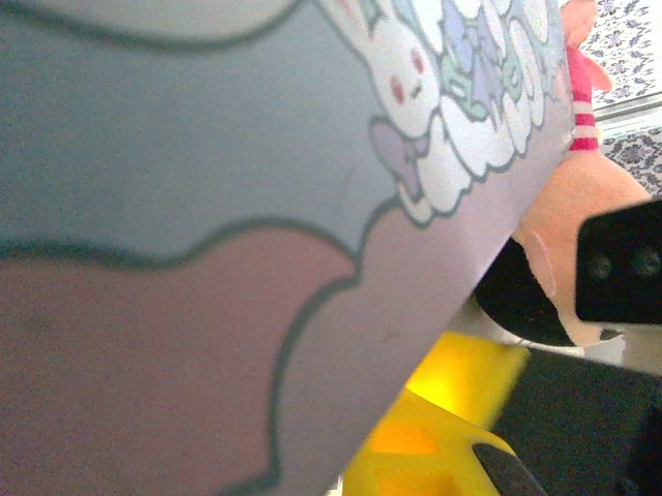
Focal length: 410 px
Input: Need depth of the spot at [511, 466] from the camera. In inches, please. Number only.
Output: 2.3
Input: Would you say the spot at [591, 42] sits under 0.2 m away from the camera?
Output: No.
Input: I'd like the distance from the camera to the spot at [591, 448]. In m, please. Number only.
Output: 0.088
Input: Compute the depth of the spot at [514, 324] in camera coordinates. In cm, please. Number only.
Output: 21.4
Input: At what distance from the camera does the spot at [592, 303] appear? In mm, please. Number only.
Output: 151
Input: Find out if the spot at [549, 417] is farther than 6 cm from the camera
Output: Yes.
